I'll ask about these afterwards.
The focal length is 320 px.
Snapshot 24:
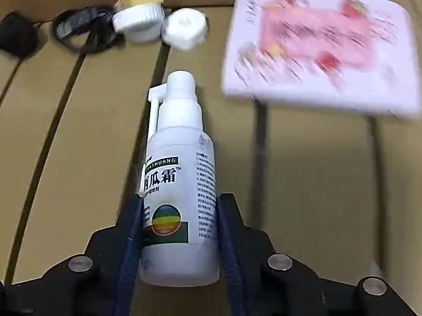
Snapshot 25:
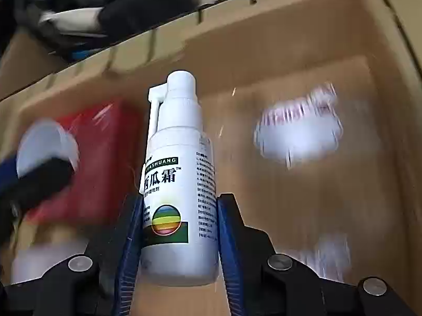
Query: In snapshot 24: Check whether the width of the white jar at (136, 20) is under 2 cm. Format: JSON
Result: {"answer": false}
